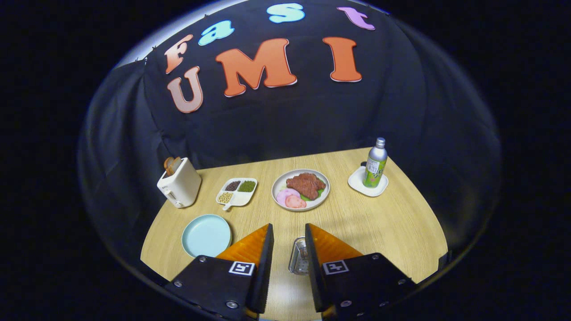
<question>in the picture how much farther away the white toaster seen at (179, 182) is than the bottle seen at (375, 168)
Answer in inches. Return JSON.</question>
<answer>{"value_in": 2.6}</answer>
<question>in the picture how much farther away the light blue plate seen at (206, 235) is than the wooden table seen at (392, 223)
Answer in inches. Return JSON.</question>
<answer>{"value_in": 2.4}</answer>
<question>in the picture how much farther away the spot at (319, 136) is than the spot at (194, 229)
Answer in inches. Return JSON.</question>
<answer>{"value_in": 13.0}</answer>
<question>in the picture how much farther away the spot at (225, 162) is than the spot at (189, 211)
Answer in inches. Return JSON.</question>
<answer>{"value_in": 16.1}</answer>
